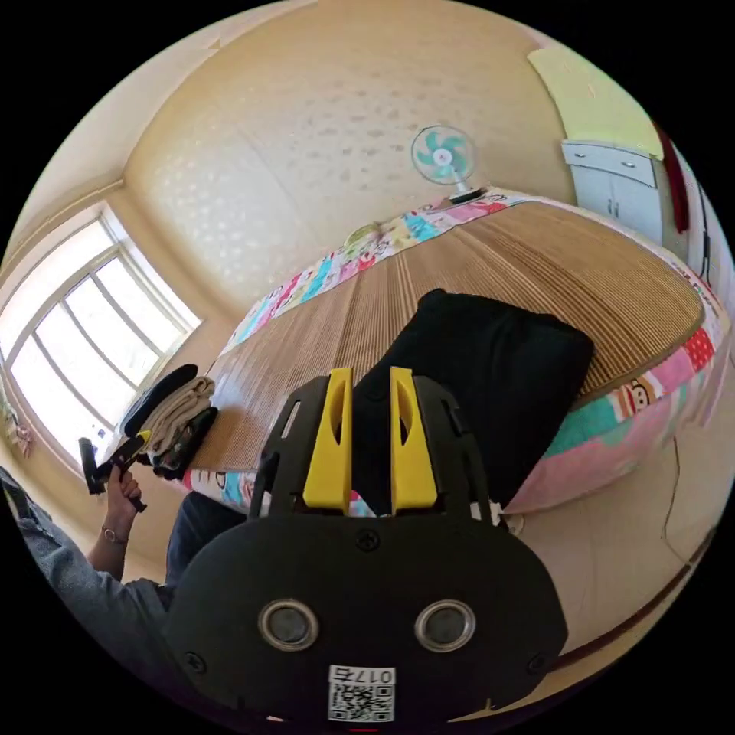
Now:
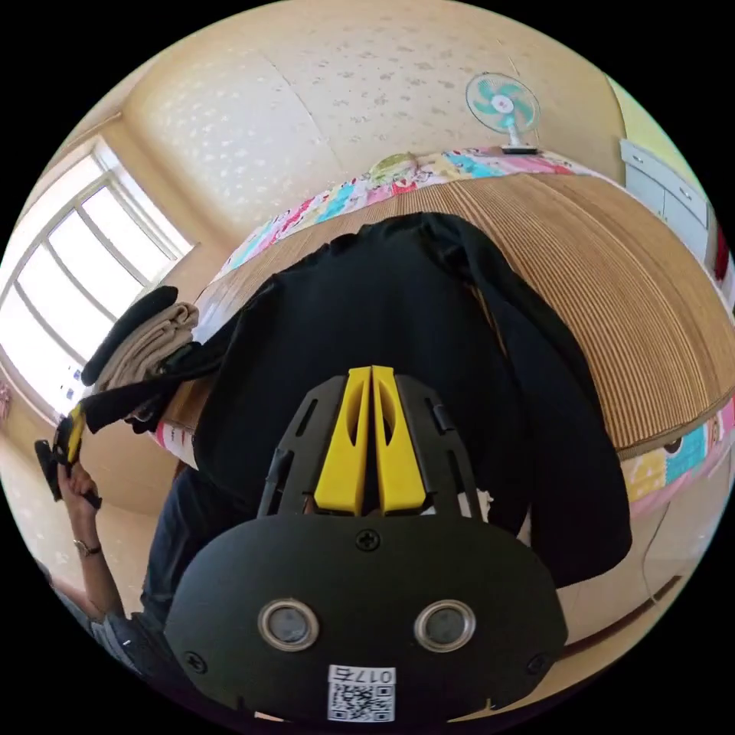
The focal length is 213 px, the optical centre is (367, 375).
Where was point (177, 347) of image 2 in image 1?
[199, 411]
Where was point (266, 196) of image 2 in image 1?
[265, 273]
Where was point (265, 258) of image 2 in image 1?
[264, 334]
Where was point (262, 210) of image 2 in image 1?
[263, 285]
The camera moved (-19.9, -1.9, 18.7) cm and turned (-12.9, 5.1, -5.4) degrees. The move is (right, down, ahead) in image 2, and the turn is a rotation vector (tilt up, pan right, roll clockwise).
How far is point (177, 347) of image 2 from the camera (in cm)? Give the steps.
In image 1: (199, 411)
Lens distortion: too large to triangulate
Depth by eye ≈ 46.2 cm
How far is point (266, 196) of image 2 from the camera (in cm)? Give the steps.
In image 1: (265, 273)
Lens distortion: too large to triangulate
Depth by eye ≈ 117.3 cm
